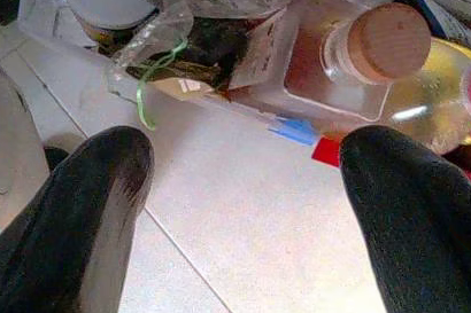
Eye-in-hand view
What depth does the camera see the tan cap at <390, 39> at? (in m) 0.189 metres.
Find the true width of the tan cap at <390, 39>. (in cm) 3.3 centimetres.
